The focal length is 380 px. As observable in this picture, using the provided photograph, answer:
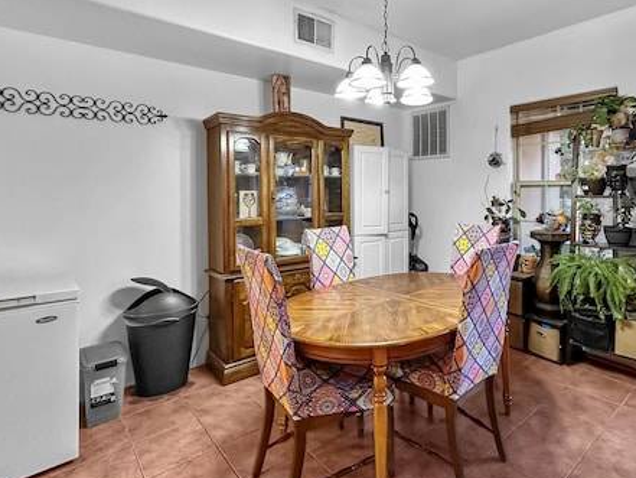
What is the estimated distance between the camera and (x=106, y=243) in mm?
2957

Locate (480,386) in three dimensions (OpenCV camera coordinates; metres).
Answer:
(1.18, 1.03, 2.70)

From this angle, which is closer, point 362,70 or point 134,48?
point 362,70

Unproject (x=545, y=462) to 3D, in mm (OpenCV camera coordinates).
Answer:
(1163, 1122, 1914)

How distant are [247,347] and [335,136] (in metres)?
1.86

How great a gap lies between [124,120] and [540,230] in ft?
11.3

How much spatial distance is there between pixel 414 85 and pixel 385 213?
1.93 m

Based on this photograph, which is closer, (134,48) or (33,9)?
(33,9)

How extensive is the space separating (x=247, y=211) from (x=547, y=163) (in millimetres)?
2685

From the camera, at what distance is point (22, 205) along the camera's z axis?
268 cm

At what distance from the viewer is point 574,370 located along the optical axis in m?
2.79

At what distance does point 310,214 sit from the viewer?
11.1 feet

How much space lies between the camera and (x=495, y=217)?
3394 millimetres

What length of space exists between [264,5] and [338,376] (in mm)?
2407

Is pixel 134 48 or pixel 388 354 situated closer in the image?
pixel 388 354

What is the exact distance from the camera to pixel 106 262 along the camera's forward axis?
297 centimetres

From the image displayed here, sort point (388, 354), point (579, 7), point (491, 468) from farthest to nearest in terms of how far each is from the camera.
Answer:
point (579, 7) > point (491, 468) > point (388, 354)

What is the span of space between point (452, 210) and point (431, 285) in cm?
189

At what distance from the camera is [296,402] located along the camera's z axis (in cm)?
169

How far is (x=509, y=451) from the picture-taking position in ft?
6.64

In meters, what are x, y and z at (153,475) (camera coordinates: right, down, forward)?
(-0.77, 1.13, 2.16)

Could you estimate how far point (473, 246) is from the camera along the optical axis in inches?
106

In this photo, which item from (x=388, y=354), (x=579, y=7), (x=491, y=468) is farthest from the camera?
(x=579, y=7)
